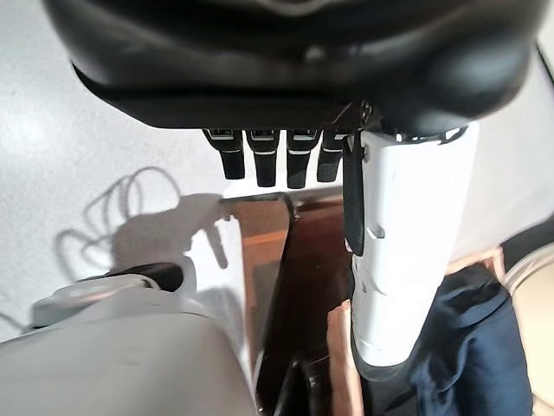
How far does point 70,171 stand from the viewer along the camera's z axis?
515 millimetres

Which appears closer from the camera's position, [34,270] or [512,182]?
[34,270]

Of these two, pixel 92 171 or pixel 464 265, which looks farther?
pixel 92 171

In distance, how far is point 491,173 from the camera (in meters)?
1.02

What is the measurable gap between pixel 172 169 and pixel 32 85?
0.28 m

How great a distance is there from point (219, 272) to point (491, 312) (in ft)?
1.57

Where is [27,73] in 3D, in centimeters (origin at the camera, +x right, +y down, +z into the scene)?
(-46.9, -23.7, 50.5)

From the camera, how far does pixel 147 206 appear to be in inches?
22.05

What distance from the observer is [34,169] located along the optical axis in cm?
49.4

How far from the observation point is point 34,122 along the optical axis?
501 mm

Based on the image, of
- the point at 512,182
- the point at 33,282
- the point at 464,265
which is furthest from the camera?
the point at 512,182

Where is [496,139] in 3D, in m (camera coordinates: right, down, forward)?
(0.798, -0.243, 1.057)

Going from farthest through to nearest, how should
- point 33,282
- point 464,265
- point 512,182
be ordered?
1. point 512,182
2. point 33,282
3. point 464,265

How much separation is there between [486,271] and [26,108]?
0.75 metres

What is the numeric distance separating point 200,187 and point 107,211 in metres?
0.18

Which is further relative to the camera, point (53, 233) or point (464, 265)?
point (53, 233)

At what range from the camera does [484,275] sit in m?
0.29

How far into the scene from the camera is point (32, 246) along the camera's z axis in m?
0.48

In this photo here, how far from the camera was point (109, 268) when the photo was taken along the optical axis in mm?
523

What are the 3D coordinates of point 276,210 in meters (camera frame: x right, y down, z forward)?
(-0.020, 0.016, 0.665)

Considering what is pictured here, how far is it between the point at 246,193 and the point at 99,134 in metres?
0.31

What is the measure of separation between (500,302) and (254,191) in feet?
1.60

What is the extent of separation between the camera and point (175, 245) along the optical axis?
0.57m
